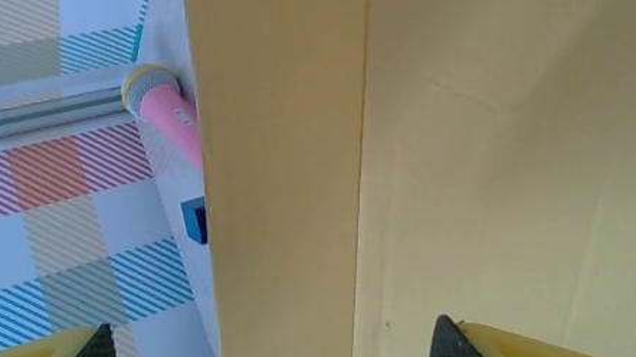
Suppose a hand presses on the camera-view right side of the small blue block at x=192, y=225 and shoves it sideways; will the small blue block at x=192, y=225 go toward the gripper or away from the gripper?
away from the gripper
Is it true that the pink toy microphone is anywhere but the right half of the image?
yes
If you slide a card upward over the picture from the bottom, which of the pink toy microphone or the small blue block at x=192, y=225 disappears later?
the pink toy microphone
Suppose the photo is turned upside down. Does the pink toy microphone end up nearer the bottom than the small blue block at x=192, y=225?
yes
